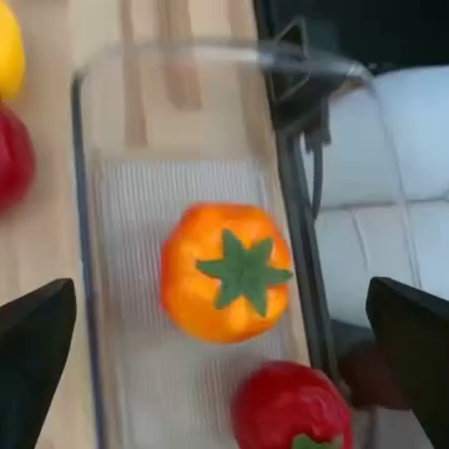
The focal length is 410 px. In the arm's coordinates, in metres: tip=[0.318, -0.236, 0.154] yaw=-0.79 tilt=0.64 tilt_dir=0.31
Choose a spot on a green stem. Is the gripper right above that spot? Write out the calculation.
Green stem: at (230, 273)
Spot straight below the gripper: (123, 308)
Gap right in the picture ~ 0.042 m
Gap up in the picture ~ 0.016 m
Picture right, in the arm's axes = (cos(yaw), sin(yaw)) = (cos(-0.79), sin(-0.79)) = (0.704, -0.710)
Picture up, in the arm's axes = (-sin(yaw), cos(yaw)) = (0.710, 0.704)
Move = gap right * picture right + gap up * picture up = 0.042 * (0.704, -0.710) + 0.016 * (0.710, 0.704) = (0.041, -0.019) m
New position = tip + move = (0.318, -0.236) + (0.041, -0.019) = (0.359, -0.255) m
Distance to move = sqrt(0.041**2 + (-0.019)**2) = 0.045 m
Lined up (within 0.02 m)? 0.045 >= 0.02, so no
